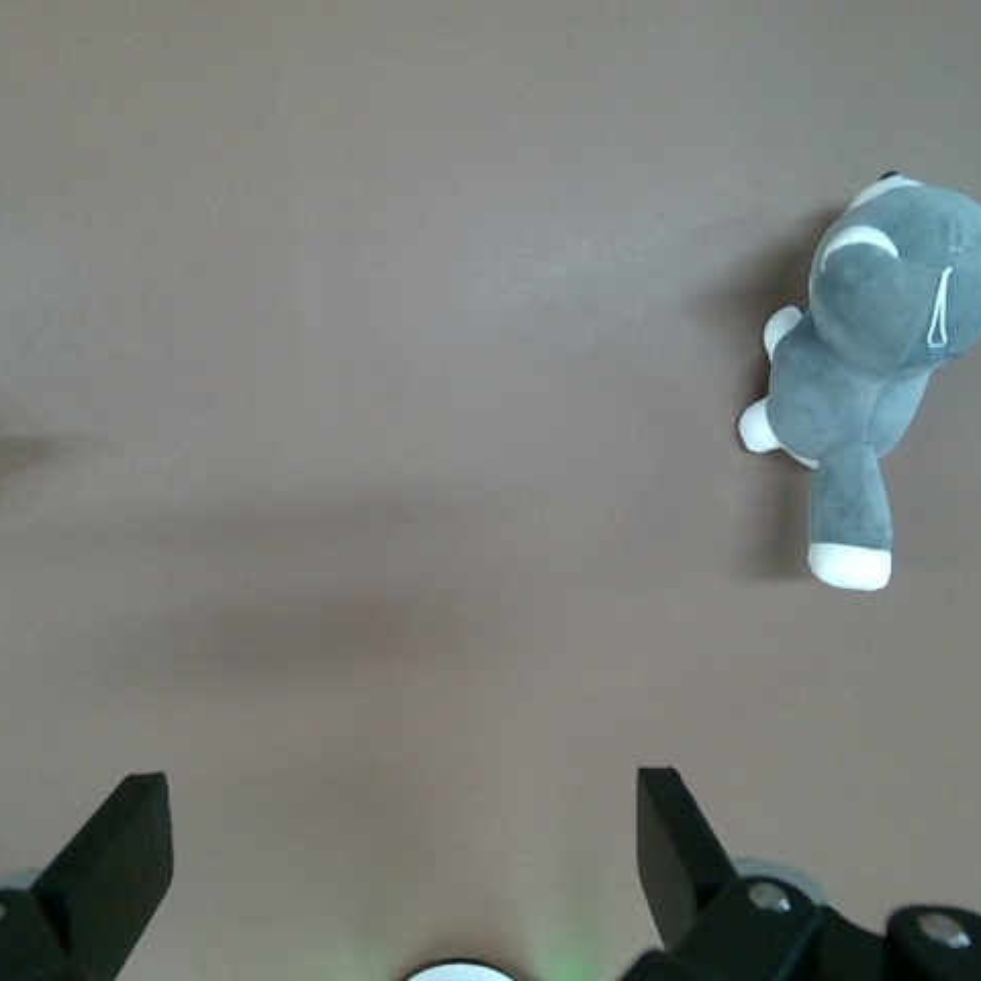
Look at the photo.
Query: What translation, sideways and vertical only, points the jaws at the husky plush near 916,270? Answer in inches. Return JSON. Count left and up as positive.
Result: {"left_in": -11.1, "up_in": 6.1}
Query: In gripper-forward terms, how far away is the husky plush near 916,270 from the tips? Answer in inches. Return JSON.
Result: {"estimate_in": 12.3}
